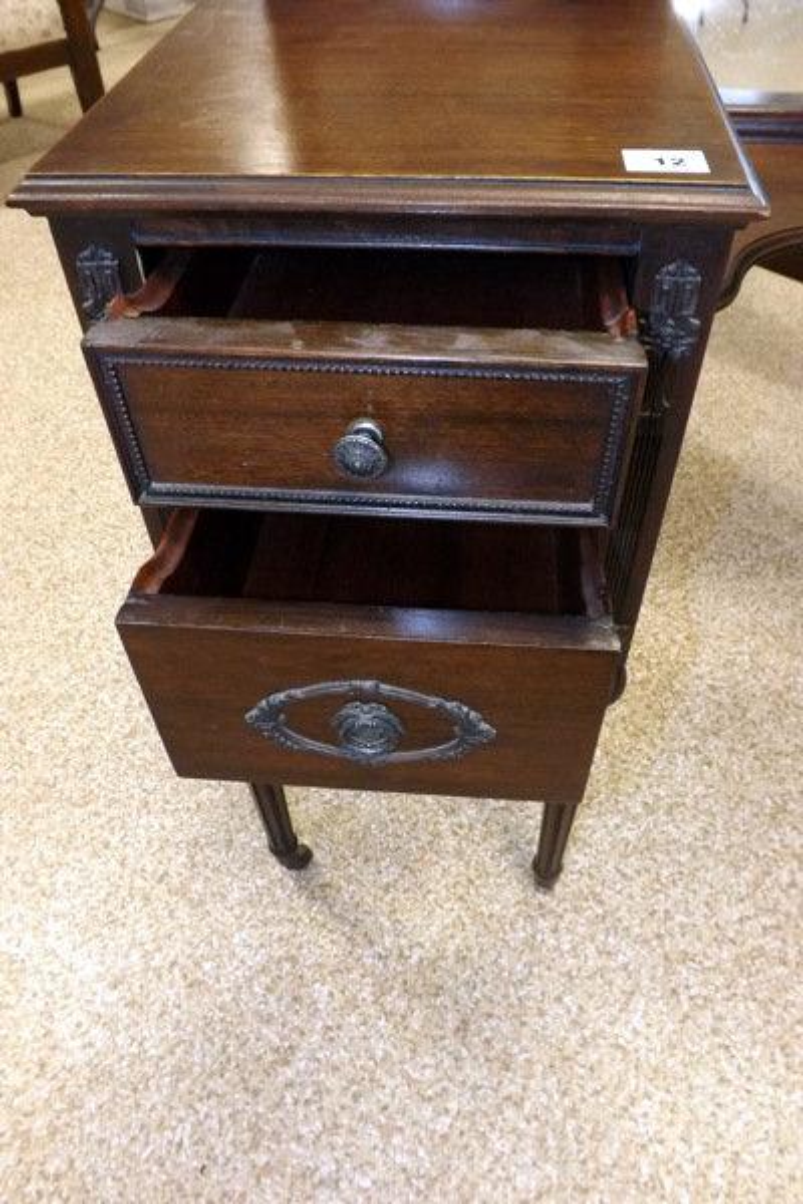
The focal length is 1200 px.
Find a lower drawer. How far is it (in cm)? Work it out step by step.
Location: (376, 655)
Opposite edges: (119, 627), (613, 671)
Apparent size = sqrt((613 - 119)**2 + (671 - 627)**2) = 496 px
Real size ~ 28.0 cm
Distance = focal length * real size / apparent size = 1200 * 28.0 / 496 = 67.7 cm
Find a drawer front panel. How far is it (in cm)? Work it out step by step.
Location: (406, 416)
Opposite edges: (109, 420), (627, 444)
Apparent size = sqrt((627 - 109)**2 + (444 - 420)**2) = 519 px
Real size ~ 27.3 cm
Distance = focal length * real size / apparent size = 1200 * 27.3 / 519 = 63.1 cm
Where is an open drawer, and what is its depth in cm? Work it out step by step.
Location: (374, 382)
Opposite edges: (93, 374), (639, 386)
Apparent size = sqrt((639 - 93)**2 + (386 - 374)**2) = 546 px
Real size ~ 28.9 cm
Distance = focal length * real size / apparent size = 1200 * 28.9 / 546 = 63.5 cm
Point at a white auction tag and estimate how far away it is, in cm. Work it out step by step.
Location: (667, 161)
Opposite edges: (623, 157), (707, 163)
Apparent size = sqrt((707 - 623)**2 + (163 - 157)**2) = 84 px
Real size ~ 4.4 cm
Distance = focal length * real size / apparent size = 1200 * 4.4 / 84 = 62.9 cm
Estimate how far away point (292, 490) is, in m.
0.671
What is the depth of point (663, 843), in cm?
90.3
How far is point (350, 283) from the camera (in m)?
0.774
